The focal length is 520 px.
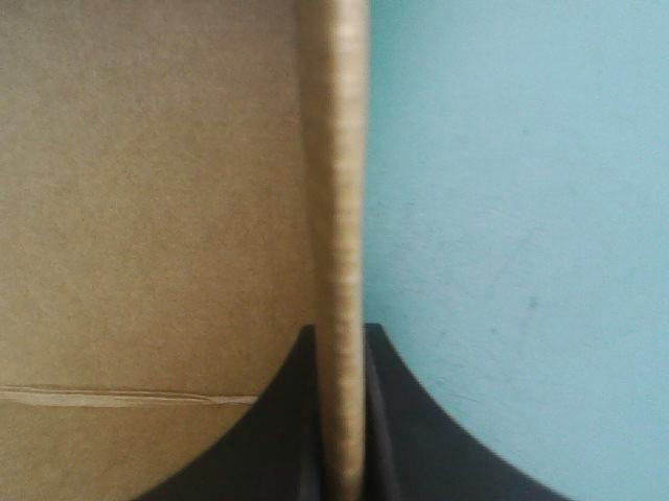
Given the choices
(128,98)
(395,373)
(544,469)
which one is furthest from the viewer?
(544,469)

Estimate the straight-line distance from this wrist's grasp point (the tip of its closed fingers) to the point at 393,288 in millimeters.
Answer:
294

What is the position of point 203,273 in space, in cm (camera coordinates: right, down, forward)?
(-4.3, 1.6, 17.1)

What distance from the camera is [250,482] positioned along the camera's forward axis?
0.062 metres

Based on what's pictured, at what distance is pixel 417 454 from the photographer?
70 mm

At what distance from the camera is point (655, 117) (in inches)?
17.21

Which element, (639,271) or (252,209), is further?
(639,271)

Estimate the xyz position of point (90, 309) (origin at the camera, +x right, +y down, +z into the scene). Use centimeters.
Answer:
(-8.2, 2.8, 17.7)

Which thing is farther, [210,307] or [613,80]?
[613,80]

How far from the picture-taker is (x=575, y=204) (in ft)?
1.376

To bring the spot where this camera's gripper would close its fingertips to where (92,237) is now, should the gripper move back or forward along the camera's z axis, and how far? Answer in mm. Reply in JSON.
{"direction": "forward", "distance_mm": 49}

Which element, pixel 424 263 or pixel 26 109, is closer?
pixel 26 109

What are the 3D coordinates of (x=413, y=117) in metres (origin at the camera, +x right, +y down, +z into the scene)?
(0.071, -0.096, 0.457)

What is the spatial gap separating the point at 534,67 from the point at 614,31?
7.9 cm

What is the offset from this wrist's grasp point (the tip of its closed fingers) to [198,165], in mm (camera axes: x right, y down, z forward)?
(-44, -51, 42)

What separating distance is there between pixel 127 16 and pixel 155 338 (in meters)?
0.104

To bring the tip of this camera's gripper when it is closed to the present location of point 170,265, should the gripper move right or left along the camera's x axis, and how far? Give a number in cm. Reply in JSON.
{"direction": "left", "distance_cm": 5.5}

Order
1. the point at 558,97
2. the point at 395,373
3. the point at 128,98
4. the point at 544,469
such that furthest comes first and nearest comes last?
1. the point at 558,97
2. the point at 544,469
3. the point at 128,98
4. the point at 395,373

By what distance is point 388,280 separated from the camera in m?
0.415

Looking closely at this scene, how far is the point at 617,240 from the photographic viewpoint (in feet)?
1.336

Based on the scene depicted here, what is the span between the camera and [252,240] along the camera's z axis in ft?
0.551

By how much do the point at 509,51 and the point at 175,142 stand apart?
1.282 feet

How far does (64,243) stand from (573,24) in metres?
0.466

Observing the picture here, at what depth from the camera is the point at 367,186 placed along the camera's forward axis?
0.440 m

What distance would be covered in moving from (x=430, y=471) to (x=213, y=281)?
4.69 inches

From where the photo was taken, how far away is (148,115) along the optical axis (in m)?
0.161

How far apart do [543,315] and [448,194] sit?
0.391 feet
